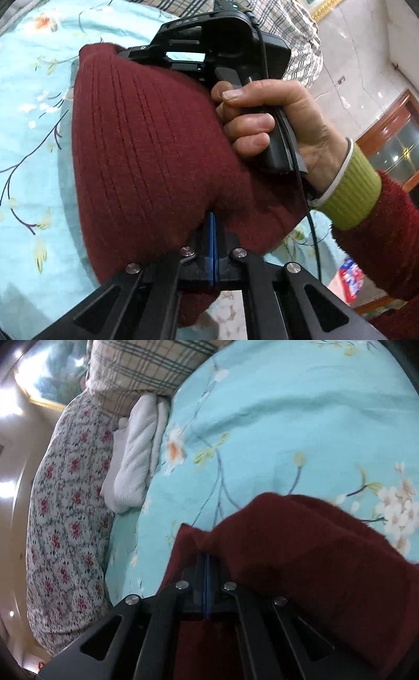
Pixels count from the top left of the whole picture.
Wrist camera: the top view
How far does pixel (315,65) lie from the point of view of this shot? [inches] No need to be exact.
28 inches
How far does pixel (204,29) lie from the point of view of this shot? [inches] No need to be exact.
5 inches
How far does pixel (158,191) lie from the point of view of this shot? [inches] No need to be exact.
3 inches
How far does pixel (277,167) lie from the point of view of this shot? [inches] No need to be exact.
5 inches
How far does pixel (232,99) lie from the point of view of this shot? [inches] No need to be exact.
5 inches
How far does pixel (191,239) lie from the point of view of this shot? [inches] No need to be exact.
3 inches
